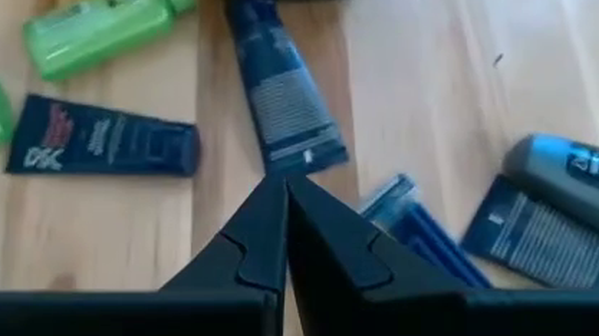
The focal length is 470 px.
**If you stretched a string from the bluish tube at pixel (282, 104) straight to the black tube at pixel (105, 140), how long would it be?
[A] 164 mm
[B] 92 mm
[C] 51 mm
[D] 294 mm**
B

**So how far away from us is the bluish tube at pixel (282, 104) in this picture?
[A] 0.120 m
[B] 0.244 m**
B

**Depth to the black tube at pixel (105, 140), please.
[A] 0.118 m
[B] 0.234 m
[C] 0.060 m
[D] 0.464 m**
B

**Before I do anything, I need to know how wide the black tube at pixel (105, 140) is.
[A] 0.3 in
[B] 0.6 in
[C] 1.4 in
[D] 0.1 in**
C

